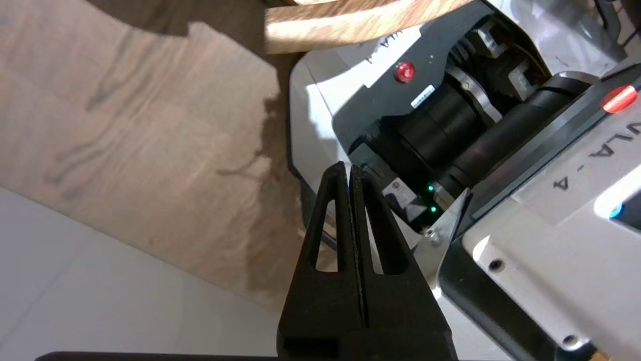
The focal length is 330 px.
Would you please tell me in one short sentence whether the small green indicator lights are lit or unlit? The small green indicator lights are lit.
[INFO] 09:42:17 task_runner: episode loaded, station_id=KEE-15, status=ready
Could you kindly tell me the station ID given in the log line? It is KEE-15.
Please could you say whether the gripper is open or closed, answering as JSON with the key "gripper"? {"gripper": "closed"}
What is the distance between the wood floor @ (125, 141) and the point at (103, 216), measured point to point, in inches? 8.1
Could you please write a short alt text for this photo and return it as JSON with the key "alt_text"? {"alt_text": "Wrist-camera view of a black gripper in front of white and black robot equipment, with a brown wood-look surface and a curved piece of light wood nearby."}
